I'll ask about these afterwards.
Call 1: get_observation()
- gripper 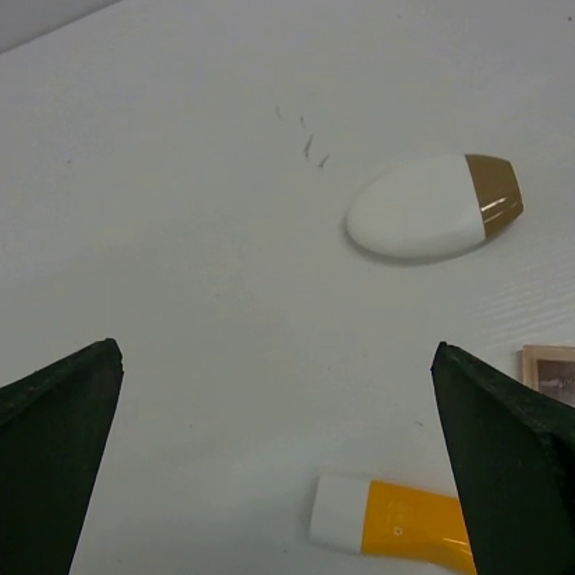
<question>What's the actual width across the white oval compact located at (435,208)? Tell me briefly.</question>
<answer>I'd put it at 6.0 cm.</answer>
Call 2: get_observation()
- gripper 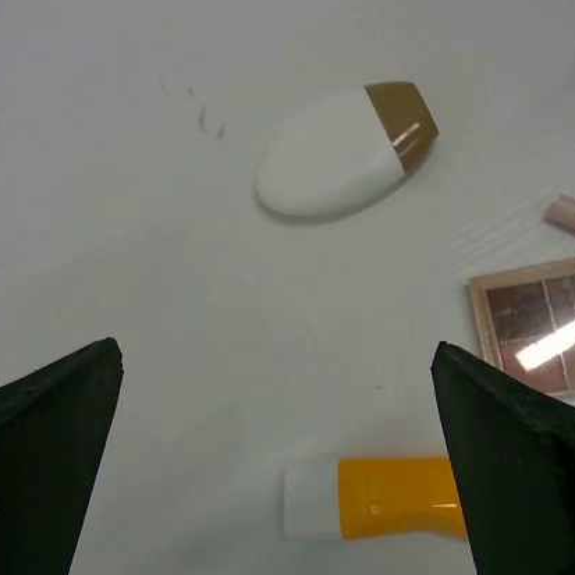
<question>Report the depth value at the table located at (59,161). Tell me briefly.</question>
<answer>Somewhere near 36.6 cm.</answer>
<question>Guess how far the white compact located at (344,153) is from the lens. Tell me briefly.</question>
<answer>Its depth is about 28.2 cm.</answer>
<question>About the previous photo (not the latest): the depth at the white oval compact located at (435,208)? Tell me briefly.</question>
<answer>31.3 cm.</answer>
